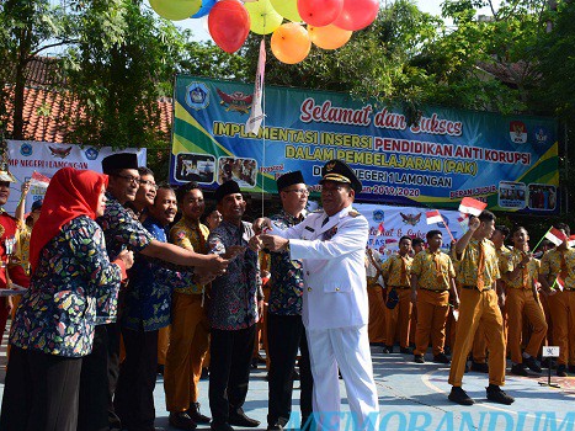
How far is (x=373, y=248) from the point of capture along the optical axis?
11.7 m

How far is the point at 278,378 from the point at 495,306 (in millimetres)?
2747

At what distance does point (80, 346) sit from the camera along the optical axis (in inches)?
116

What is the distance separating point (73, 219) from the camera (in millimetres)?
2914

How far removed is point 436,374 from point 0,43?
762 cm

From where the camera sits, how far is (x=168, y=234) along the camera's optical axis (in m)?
4.81

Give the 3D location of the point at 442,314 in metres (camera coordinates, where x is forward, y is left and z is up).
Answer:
(9.55, -2.32, -1.49)

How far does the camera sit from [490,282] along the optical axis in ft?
20.8

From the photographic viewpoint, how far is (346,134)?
12.4 metres

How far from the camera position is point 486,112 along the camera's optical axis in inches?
532

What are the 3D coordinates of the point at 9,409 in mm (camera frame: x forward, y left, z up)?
(2930, 1340, -935)

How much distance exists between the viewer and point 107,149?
35.4ft

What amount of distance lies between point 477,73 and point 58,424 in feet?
46.7

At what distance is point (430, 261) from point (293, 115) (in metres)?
4.01

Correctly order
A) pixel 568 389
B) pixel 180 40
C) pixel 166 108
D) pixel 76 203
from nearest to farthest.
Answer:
1. pixel 76 203
2. pixel 568 389
3. pixel 180 40
4. pixel 166 108

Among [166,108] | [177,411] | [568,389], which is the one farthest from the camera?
[166,108]

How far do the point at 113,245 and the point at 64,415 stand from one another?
104 cm

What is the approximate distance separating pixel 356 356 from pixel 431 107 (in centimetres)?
984

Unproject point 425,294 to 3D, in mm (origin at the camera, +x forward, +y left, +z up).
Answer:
(9712, -2104, -1215)

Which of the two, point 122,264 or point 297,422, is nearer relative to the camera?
point 122,264

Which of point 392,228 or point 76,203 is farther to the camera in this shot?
point 392,228

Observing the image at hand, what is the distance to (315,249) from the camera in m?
4.00

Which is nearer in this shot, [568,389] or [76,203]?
[76,203]
